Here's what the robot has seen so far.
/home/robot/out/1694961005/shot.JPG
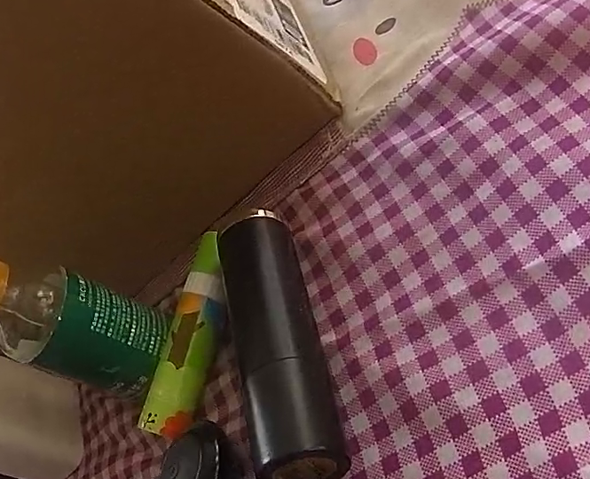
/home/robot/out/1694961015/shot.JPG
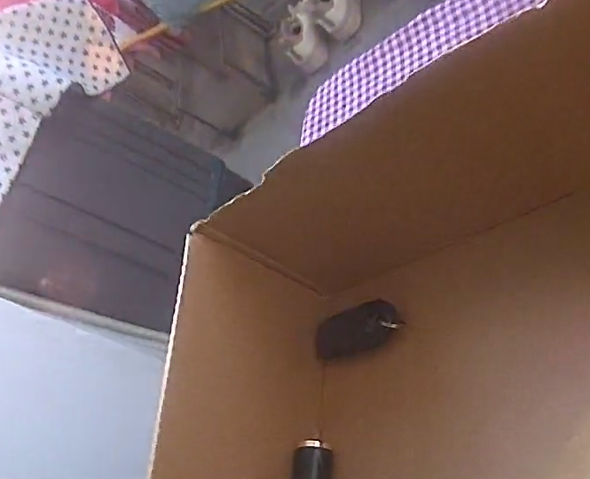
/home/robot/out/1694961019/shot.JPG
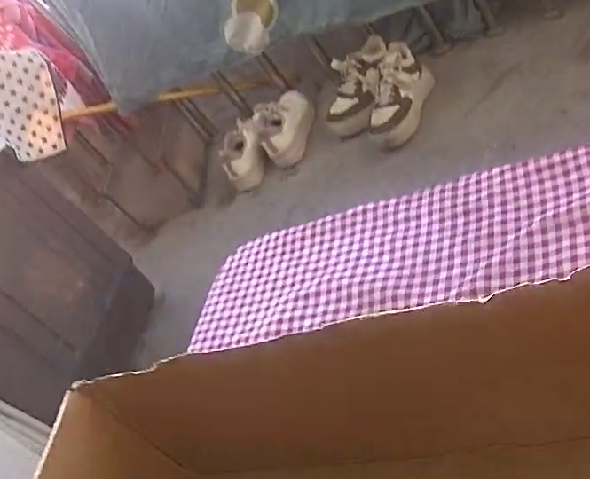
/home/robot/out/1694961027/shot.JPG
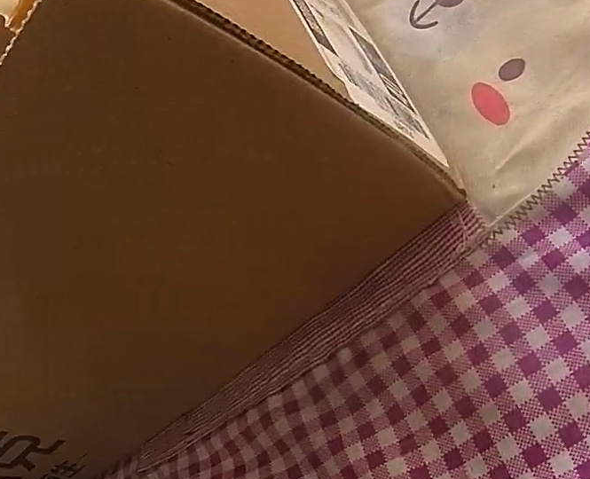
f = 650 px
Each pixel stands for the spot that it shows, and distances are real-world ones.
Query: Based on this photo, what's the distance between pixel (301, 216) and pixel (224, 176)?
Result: About 2.3 centimeters
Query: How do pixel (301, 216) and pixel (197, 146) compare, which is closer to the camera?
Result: Pixel (197, 146)
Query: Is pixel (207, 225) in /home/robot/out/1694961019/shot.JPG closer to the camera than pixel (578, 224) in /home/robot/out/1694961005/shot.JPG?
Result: No
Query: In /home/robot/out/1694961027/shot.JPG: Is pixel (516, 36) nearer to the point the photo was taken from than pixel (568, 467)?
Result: No
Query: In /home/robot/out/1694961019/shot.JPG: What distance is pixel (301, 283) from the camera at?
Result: About 48.5 centimeters
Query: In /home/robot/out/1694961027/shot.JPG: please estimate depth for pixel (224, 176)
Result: About 13.5 centimeters
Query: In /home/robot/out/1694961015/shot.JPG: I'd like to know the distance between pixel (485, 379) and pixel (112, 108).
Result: About 112.2 centimeters
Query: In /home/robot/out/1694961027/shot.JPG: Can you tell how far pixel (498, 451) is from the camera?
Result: About 13.3 centimeters
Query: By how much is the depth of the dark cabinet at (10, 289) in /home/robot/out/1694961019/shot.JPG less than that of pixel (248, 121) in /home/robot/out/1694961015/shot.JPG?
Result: 56.2 centimeters
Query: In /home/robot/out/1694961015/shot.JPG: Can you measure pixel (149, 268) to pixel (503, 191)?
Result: About 101.5 centimeters
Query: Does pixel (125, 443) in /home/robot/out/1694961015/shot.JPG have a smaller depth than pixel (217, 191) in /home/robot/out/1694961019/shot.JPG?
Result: Yes
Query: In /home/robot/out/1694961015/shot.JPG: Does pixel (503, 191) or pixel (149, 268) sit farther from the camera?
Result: Pixel (149, 268)
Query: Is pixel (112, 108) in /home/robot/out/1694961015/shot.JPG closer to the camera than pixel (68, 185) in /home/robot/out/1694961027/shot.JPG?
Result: No
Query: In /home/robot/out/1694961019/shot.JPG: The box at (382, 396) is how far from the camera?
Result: About 28.4 centimeters
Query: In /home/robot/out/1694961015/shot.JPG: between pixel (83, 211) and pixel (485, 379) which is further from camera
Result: Pixel (83, 211)
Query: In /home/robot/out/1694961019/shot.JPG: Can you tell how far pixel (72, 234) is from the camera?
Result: About 129.5 centimeters
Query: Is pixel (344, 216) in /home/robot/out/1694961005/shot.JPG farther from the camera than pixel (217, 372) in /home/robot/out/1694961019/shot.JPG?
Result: No
